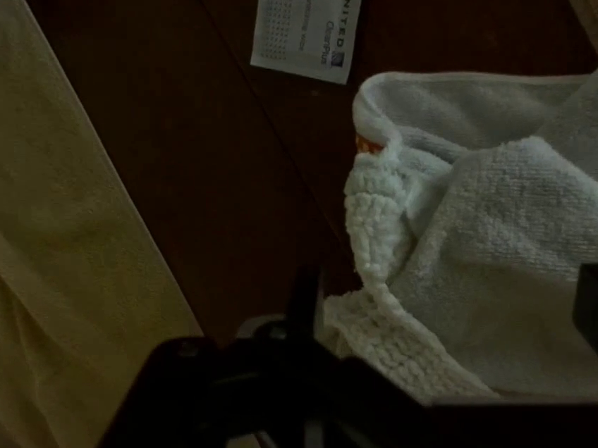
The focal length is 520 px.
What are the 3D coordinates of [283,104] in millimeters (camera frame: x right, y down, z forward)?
(-10, -82, 357)

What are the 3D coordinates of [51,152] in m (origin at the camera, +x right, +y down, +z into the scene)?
(-0.227, -0.067, 0.509)

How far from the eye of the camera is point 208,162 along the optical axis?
409 mm

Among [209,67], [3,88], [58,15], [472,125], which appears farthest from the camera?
[3,88]

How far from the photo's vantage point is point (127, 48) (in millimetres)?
434

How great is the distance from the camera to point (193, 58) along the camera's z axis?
396mm

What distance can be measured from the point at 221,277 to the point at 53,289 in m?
0.21

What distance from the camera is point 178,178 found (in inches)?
16.95

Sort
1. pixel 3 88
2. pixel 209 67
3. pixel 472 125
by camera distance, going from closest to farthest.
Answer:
pixel 472 125 → pixel 209 67 → pixel 3 88

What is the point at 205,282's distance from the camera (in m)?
0.44

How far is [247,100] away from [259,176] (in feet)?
0.18

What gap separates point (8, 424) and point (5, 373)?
6.2 cm

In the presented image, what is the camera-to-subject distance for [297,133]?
0.36 m

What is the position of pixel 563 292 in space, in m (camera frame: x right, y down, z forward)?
(0.104, 0.027, 0.194)

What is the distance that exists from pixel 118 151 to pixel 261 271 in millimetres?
173

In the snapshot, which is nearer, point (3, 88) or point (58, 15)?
point (58, 15)

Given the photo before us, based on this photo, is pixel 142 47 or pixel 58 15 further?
pixel 58 15

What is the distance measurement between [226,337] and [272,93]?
0.20 metres

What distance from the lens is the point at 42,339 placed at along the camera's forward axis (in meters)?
0.57

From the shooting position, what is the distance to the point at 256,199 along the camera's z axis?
389mm

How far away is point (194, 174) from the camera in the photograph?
42.0cm

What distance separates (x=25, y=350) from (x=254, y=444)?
298 mm
